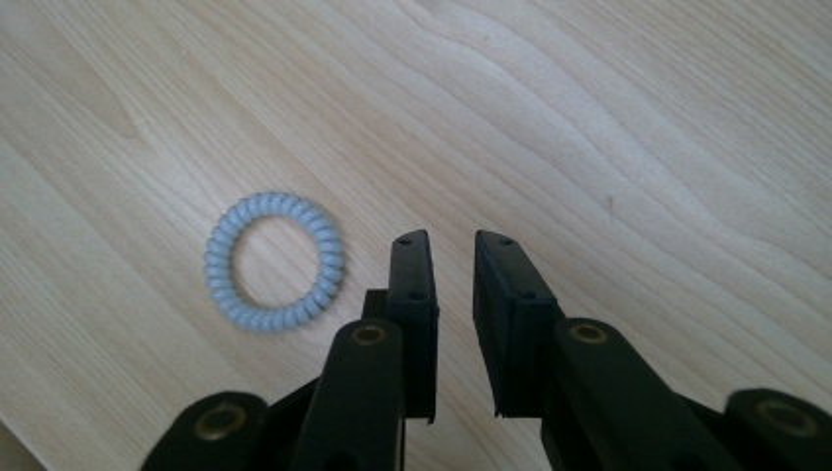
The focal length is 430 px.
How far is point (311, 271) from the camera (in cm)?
16.1
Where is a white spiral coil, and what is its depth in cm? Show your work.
Position in the image: (252, 318)
Endpoints: (205, 262), (342, 262)
Span in pixels = 342 - 205 = 137 px
Actual span ~ 5.2 cm
Distance from the camera = focal length * actual span / span in pixels = 430 * 5.2 / 137 = 16.3 cm
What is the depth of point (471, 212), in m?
0.156
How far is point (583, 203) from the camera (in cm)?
15.3
